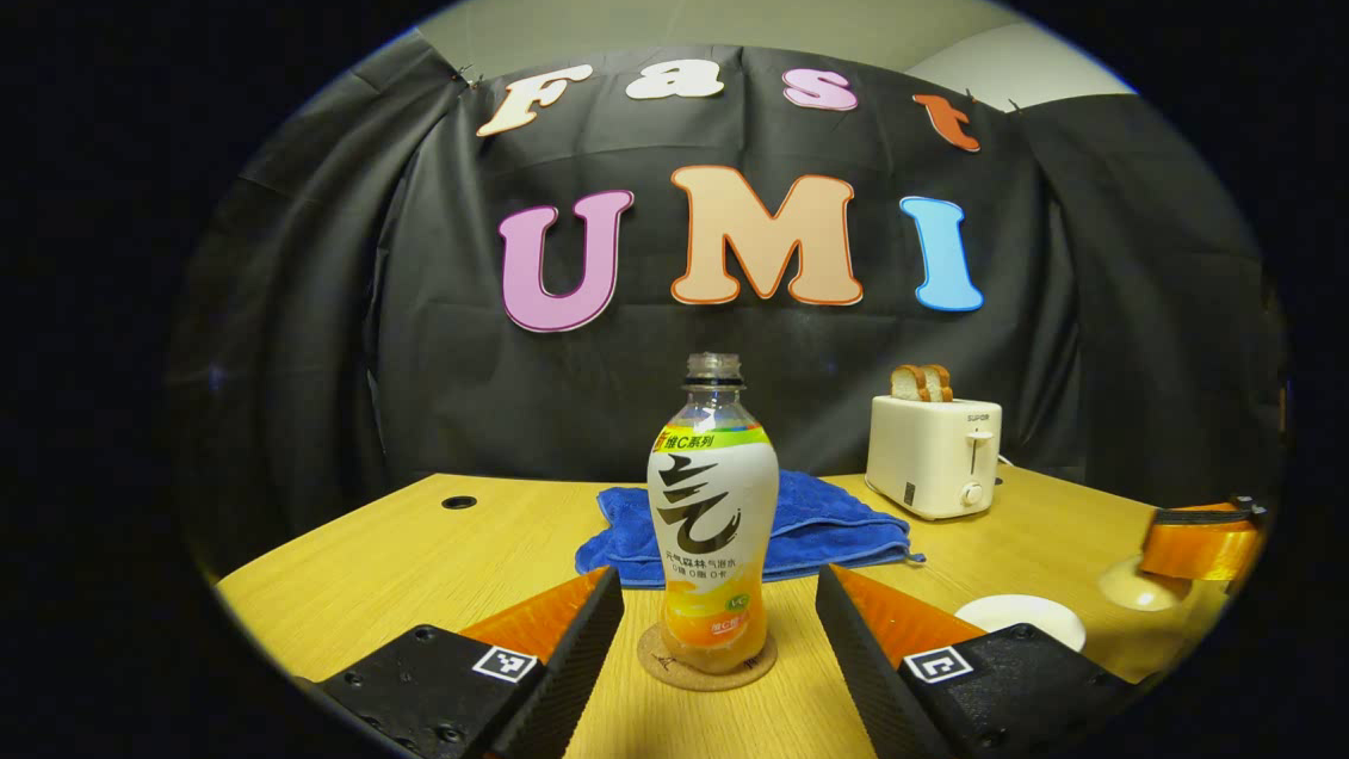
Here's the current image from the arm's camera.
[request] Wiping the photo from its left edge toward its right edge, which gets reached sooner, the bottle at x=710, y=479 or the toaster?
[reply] the bottle
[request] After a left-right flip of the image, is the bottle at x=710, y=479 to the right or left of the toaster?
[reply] right
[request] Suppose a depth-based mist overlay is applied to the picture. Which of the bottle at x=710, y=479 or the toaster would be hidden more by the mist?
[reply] the toaster
